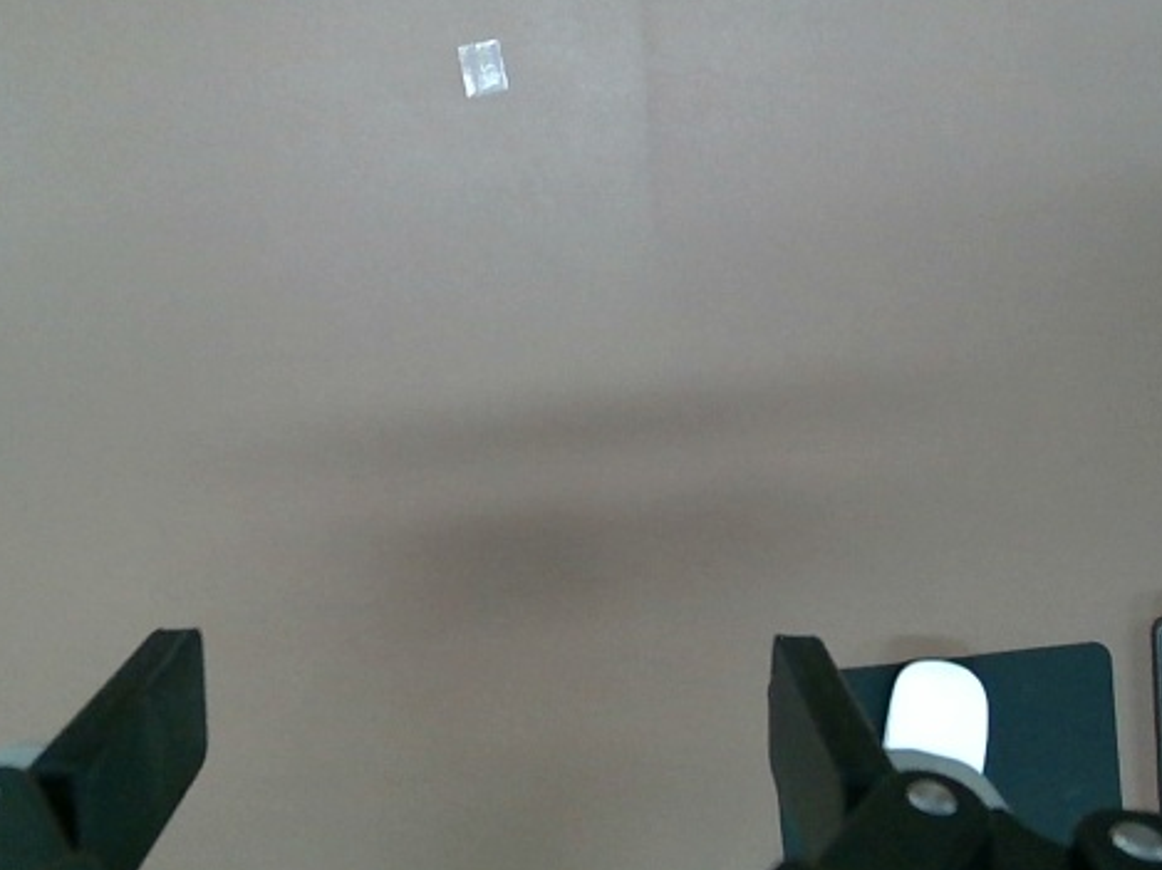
Prompt: Could you tell me the width of the mouse near 935,707 (cm)? Say it as you would aloud.
Response: six centimetres

